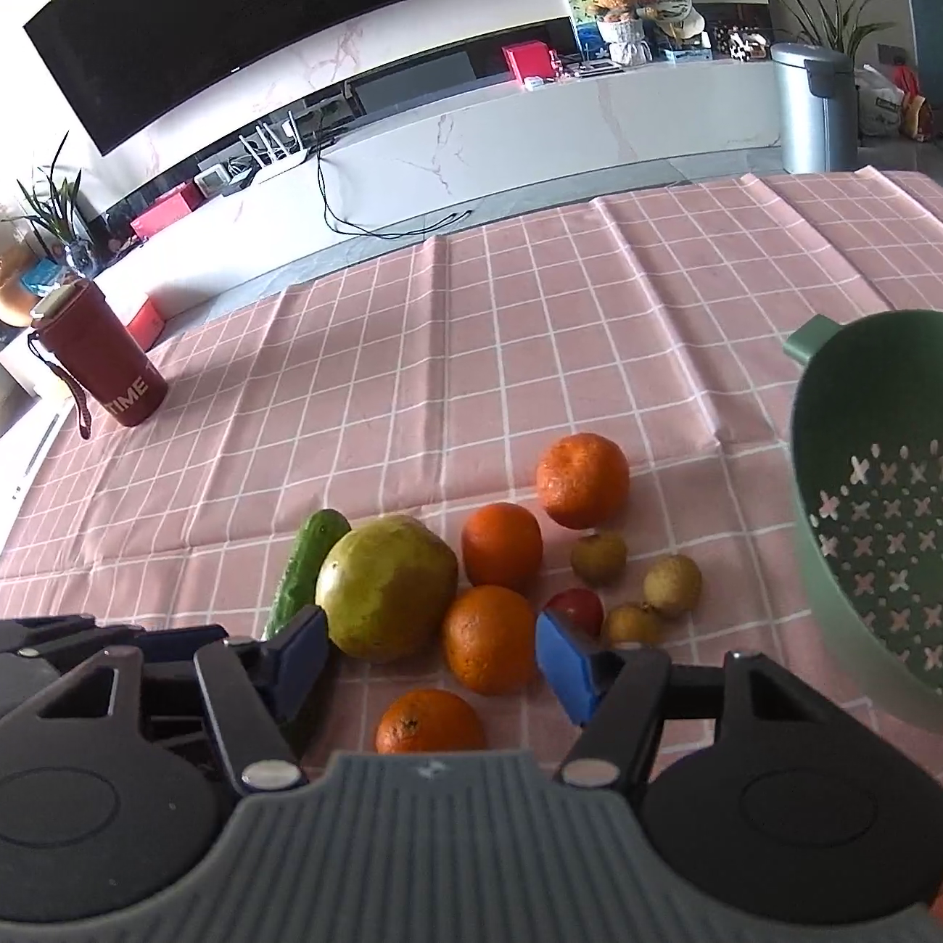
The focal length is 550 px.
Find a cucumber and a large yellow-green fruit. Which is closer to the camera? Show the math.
Cucumber: at (326, 525), depth ≈ 28.2 cm
Large yellow-green fruit: at (386, 587), depth ≈ 21.7 cm
Compare the depths: 21.7 < 28.2
Closer to the camera: large yellow-green fruit
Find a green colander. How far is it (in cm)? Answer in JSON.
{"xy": [886, 521], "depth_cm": 19.7}
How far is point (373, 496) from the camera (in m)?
0.319
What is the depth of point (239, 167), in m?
1.563
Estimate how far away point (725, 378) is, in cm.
28.4
